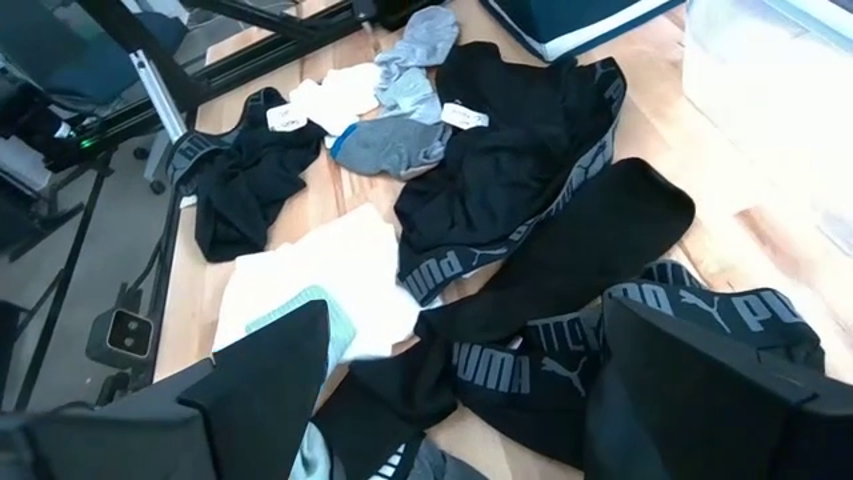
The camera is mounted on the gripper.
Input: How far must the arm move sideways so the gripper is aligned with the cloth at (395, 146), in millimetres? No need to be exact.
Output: Just about 55 mm left.
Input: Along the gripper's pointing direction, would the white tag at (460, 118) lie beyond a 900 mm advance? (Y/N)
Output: N
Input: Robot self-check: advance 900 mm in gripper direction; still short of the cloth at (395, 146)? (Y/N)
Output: N
